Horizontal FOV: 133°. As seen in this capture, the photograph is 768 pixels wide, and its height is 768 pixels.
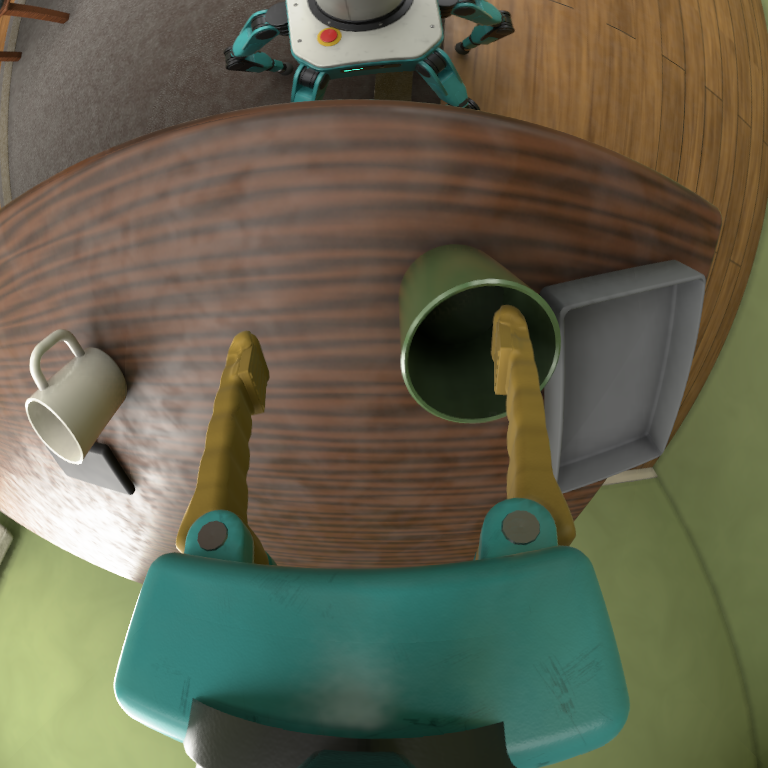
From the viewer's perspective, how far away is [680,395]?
0.758 ft

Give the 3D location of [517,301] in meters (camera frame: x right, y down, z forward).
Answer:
(0.084, -0.052, 0.192)

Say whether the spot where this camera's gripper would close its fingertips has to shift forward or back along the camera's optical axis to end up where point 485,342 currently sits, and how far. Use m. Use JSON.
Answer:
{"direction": "forward", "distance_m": 0.052}

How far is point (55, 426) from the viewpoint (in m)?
0.21

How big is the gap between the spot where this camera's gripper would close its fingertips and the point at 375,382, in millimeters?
97

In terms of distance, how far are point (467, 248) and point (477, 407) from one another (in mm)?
98

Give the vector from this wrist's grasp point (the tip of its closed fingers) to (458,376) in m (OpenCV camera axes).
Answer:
(0.053, 0.018, 0.034)

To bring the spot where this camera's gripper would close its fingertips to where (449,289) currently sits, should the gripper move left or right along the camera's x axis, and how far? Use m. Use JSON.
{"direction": "right", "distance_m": 0.032}

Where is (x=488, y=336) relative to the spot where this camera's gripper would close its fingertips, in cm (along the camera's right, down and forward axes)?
(8.0, -1.1, 5.4)

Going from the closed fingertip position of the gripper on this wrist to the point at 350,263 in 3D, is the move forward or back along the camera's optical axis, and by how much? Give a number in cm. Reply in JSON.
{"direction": "forward", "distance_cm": 3.7}

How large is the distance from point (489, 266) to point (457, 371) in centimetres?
8.0

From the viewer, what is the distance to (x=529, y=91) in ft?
2.25

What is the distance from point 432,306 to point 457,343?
109 mm

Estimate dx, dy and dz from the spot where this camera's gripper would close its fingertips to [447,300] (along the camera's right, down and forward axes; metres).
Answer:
(0.049, -0.035, 0.047)

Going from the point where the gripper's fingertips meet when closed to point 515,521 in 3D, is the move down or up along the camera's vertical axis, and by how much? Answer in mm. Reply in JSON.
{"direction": "down", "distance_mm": 55}

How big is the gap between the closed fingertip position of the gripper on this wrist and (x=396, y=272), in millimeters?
69

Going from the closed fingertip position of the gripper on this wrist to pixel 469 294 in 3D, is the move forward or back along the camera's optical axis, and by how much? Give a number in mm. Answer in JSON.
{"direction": "forward", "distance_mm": 44}

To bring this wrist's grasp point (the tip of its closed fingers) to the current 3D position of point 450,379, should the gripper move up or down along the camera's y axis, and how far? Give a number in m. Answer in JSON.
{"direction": "down", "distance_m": 0.020}

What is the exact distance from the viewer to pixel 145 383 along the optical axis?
0.27 metres

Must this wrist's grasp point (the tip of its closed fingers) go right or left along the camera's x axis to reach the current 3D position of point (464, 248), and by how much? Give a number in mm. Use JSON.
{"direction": "right", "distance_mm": 54}
